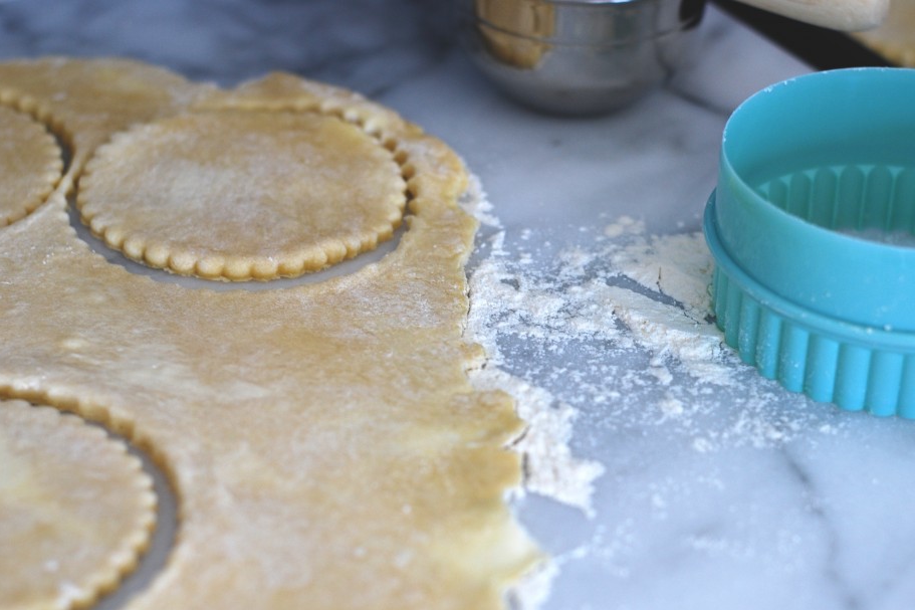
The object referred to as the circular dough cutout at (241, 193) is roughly 9 centimeters long.
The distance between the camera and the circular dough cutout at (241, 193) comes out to 51 centimeters.
